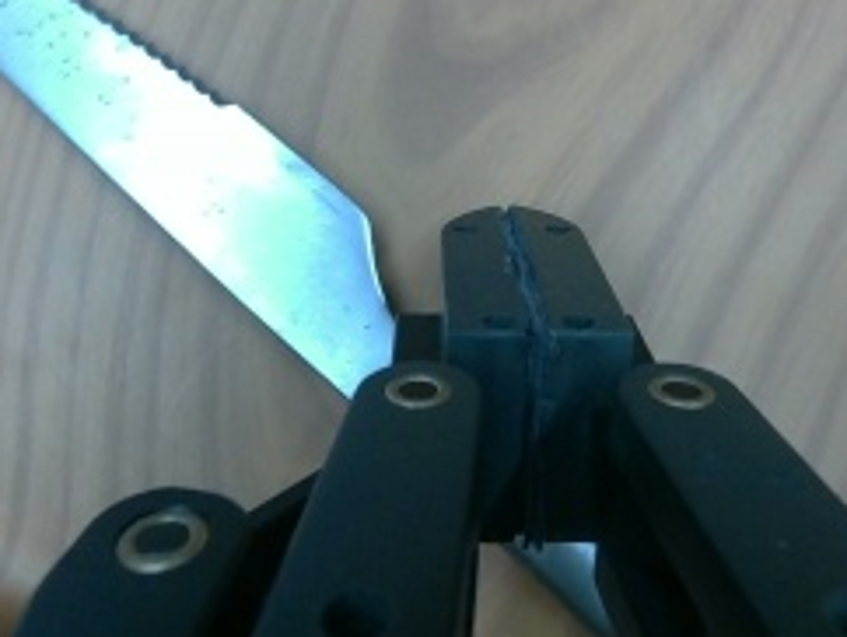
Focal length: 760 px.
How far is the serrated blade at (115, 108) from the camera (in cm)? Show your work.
True span: about 1.8 cm
Edges: (80, 146), (161, 59)
Span in pixels = sqrt((161 - 80)^2 + (146 - 59)^2) = 119 px
Distance from the camera = focal length * true span / span in pixels = 760 * 1.8 / 119 = 11.5 cm
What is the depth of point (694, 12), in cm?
11.2
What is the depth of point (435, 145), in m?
0.111
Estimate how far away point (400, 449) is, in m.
0.065
